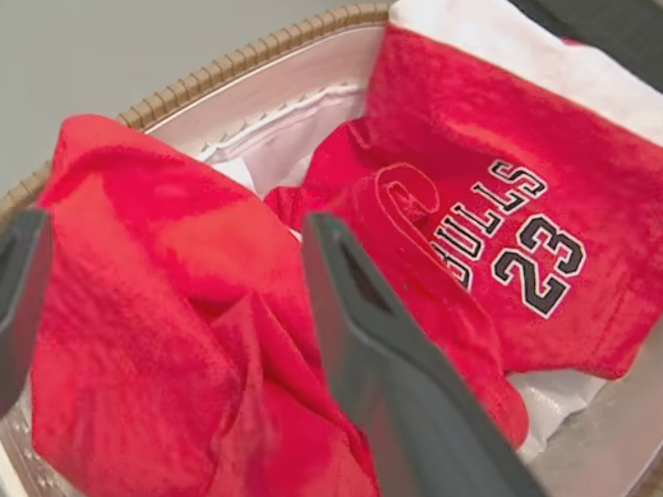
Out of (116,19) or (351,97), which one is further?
(116,19)

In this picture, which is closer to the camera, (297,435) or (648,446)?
(297,435)

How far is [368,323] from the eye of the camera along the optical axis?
0.089 meters

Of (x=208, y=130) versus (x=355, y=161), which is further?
(x=355, y=161)

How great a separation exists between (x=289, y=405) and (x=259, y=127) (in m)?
0.152

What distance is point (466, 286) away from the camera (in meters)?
0.304

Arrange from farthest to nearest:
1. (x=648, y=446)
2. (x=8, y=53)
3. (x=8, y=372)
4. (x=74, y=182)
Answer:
(x=8, y=53) → (x=648, y=446) → (x=74, y=182) → (x=8, y=372)

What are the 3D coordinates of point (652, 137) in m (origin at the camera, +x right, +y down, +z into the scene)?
(0.130, -0.047, 0.297)

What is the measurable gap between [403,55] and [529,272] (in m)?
0.110

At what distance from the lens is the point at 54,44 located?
16.82 inches

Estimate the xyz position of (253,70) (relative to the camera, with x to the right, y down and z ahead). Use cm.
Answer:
(-3.5, -8.4, 29.2)

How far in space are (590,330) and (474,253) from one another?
0.057m

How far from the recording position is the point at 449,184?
0.309 metres

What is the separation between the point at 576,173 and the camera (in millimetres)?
298

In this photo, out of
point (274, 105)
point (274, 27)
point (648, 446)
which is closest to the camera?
point (648, 446)

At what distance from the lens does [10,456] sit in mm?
204

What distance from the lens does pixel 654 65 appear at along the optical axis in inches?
18.24

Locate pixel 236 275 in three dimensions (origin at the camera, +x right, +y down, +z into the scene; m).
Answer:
(-0.035, 0.010, 0.242)

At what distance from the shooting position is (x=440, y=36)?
0.292 m

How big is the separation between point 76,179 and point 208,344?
8.5cm

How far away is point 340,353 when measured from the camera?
0.094m

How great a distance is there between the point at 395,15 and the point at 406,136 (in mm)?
56
